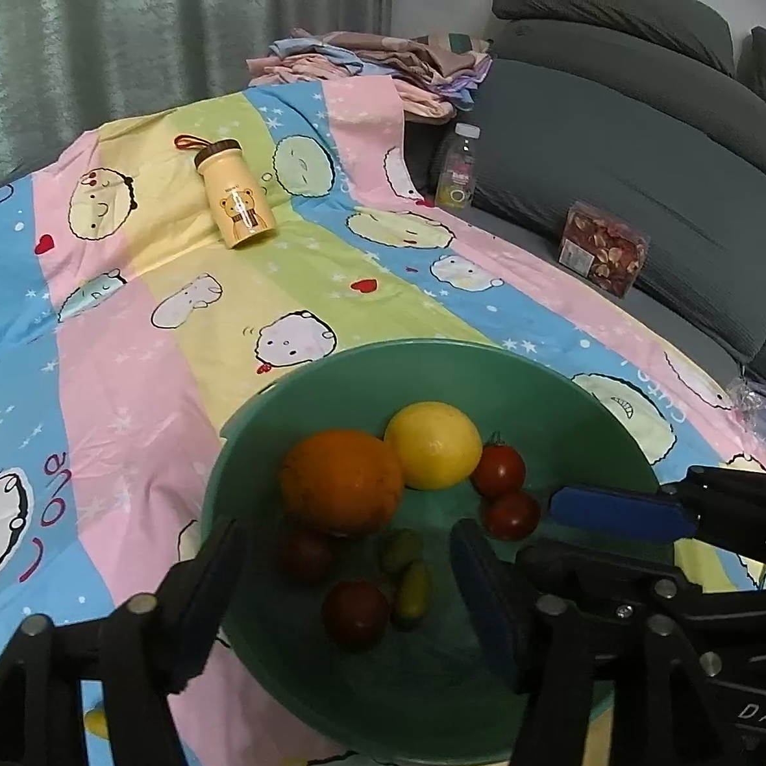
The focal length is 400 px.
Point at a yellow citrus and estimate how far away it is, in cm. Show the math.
Location: (431, 445)
Endpoints: (415, 402), (455, 485)
Span in the image = √((455 - 415)² + (485 - 402)²) = 92 px
True span ≈ 5.2 cm
Distance = focal length × true span / span in the image = 400 × 5.2 / 92 = 22.6 cm
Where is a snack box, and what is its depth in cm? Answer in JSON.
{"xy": [603, 250], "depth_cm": 43.2}
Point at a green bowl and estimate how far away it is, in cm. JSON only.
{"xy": [415, 350], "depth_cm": 21.9}
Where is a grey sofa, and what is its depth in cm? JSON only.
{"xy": [642, 150], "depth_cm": 38.8}
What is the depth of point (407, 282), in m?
0.40
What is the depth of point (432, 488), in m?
0.23
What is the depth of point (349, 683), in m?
0.16
